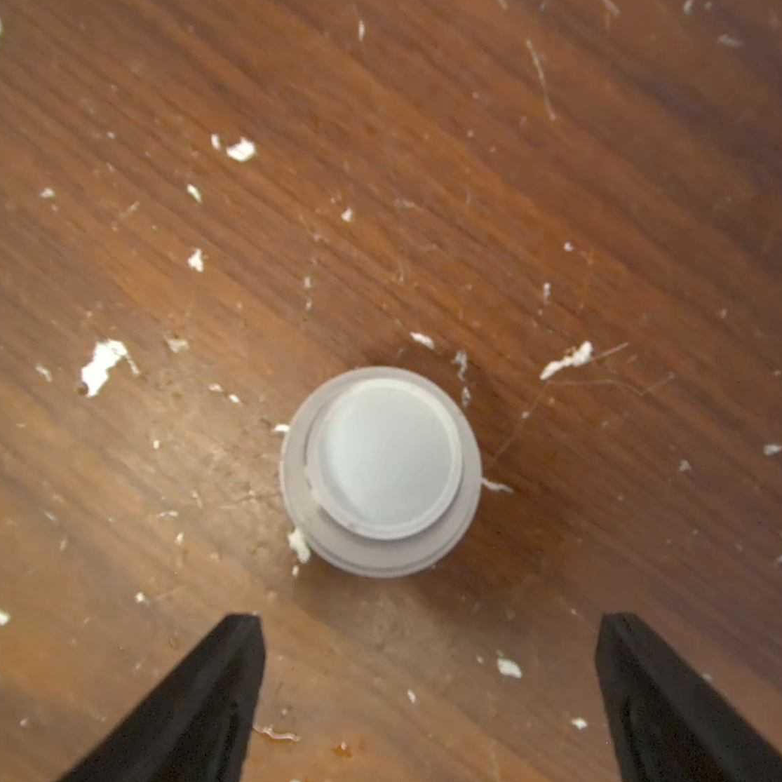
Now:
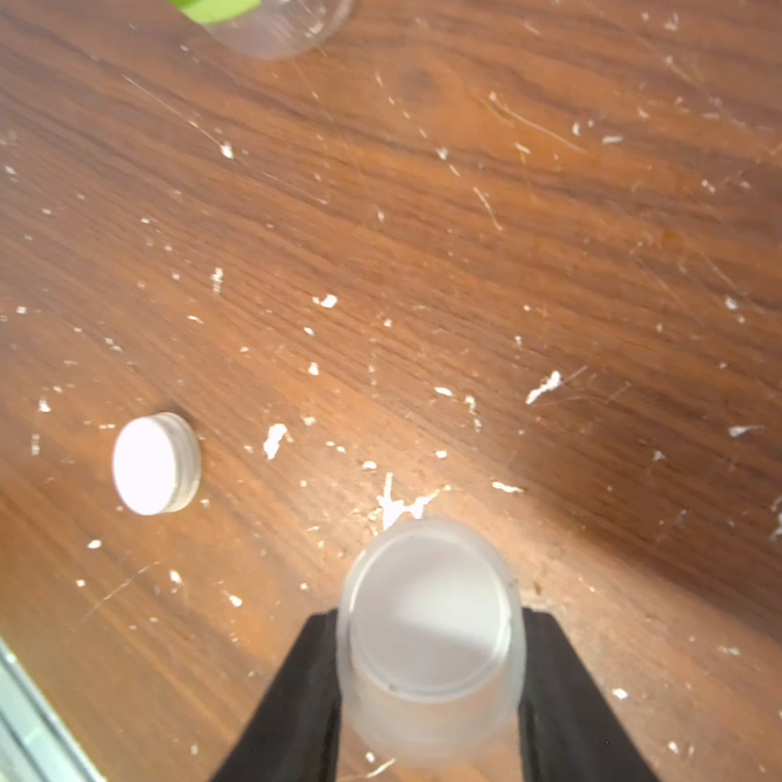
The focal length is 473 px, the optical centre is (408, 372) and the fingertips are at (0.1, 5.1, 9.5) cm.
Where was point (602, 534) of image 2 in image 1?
[599, 550]
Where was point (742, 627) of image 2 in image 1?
[720, 652]
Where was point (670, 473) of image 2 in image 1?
[692, 487]
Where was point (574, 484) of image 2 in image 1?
[579, 488]
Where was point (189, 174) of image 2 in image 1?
out of view
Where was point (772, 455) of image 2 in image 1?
out of view
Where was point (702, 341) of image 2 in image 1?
[764, 341]
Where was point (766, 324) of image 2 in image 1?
out of view
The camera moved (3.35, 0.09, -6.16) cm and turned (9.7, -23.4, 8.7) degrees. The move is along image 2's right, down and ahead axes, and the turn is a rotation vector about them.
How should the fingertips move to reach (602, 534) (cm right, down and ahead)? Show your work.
Same point in image 1: (599, 550)
Lens distortion: small
Corrected for the turn = (599, 550) rotated by (-9.7, 23.4, -8.7) degrees = (977, 670)
Parallax in x = 977 - 602 = 375 px
Pixels from centre = 977 - 408 = 569 px
Depth = (focal length * move right - pixels from centre * move ahead) / parallax = (473 * 3.35 - 569 * (-6.16)) / 375 = (1584.55 - (-3505.04)) / 375 = 5089.59 / 375 = 13.6 cm
Right of the camera ≈ 5.6 cm
Down from the camera ≈ 4.3 cm
Offset = (right, down, depth) - fingertips = (5.6, 4.3, 13.6) - (0.1, 5.1, 9.5) = (5.5, -0.8, 4.1) cm
If I closed now, would that point be between the fingertips? no
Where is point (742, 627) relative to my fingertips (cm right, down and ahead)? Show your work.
Same point in image 1: (720, 652)
Lens distortion: small
Corrected for the turn = (720, 652) rotated by (-9.7, 23.4, -8.7) degrees = (1350, 891)
Parallax in x = 1350 - 742 = 608 px
Pixels from centre = 1350 - 408 = 942 px
Depth = (focal length * move right - pixels from centre * move ahead) / parallax = (473 * 3.35 - 942 * (-6.16)) / 608 = (1584.55 - (-5802.72)) / 608 = 7387.27 / 608 = 12.2 cm
Right of the camera ≈ 8.6 cm
Down from the camera ≈ 6.2 cm
Offset = (right, down, depth) - fingertips = (8.6, 6.2, 12.2) - (0.1, 5.1, 9.5) = (8.5, 1.1, 2.7) cm
If I closed now, would that point be between the fingertips? no
